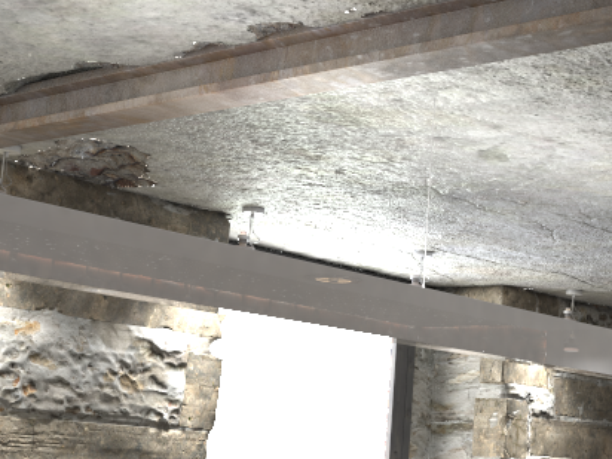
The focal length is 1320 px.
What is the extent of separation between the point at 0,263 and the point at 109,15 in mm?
650

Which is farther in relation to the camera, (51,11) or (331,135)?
(331,135)

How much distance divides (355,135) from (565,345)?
2.31 feet

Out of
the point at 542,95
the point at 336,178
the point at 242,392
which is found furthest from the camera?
the point at 242,392

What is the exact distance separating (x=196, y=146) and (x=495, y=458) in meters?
2.59

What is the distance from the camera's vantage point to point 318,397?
5203 mm

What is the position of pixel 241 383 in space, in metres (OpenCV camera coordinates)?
(-0.24, 0.57, 4.91)

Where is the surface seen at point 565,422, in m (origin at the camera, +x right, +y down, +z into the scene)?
(1.15, 0.86, 5.78)

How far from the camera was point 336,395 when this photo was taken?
5.28m

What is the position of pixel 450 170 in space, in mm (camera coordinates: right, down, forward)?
(380, -156, 3443)

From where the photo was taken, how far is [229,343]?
4876 millimetres

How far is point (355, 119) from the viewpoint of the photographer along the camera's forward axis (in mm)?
3014

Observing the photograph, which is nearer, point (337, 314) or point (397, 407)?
point (337, 314)

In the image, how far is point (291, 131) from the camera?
3.17m

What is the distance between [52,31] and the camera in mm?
2539

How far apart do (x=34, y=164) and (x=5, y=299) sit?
0.39 metres

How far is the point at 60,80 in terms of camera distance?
9.54ft

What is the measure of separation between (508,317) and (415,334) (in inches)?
13.0

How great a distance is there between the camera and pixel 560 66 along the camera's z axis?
2.49 metres

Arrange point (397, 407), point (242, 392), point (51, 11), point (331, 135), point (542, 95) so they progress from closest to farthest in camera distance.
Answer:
point (51, 11)
point (542, 95)
point (331, 135)
point (242, 392)
point (397, 407)

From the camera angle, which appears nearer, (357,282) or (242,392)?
(357,282)

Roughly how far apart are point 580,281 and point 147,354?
78.9 inches

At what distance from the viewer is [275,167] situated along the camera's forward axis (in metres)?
3.58
